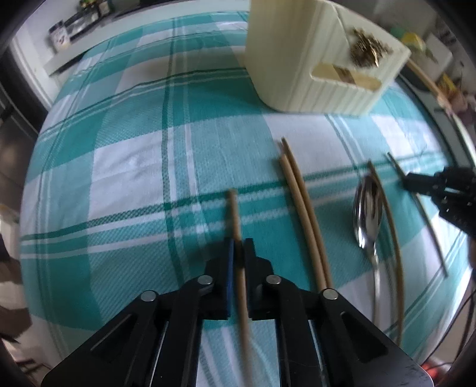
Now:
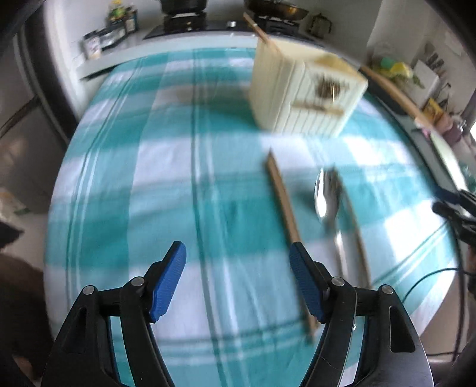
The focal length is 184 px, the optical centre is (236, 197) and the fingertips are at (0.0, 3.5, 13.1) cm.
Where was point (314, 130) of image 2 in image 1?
[341, 109]
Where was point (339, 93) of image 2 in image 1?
[380, 58]
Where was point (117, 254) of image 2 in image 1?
[88, 311]
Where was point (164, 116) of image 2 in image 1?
[127, 103]
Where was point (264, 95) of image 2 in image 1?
[268, 55]
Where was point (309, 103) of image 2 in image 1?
[339, 69]
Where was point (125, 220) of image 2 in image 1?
[87, 267]
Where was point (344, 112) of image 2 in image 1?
[382, 85]
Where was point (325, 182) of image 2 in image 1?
[368, 192]
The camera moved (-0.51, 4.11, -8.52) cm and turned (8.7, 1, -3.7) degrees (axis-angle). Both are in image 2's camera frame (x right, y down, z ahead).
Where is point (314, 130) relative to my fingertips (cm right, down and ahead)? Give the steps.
In image 1: (341, 109)
Lens distortion: too large to triangulate
Estimated depth ≈ 26.8 cm
Right of the camera ≈ 12.8 cm
Down from the camera ≈ -10.8 cm
From the fingertips = (right, down, depth) − fingertips = (12.8, -10.8, 26.8) − (0.0, 3.5, 13.1) = (12.8, -14.3, 13.7) cm
Would the fingertips close on that exact spot? no
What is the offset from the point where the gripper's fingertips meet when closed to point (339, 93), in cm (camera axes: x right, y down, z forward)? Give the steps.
In image 1: (380, 58)
Lens distortion: too large to triangulate
Estimated depth ≈ 20.0 cm
Right of the camera ≈ 14.6 cm
Down from the camera ≈ -14.6 cm
From the fingertips = (right, down, depth) − fingertips = (14.6, -14.6, 20.0) − (0.0, 3.5, 13.1) = (14.6, -18.1, 6.9) cm
Would the fingertips close on that exact spot? no
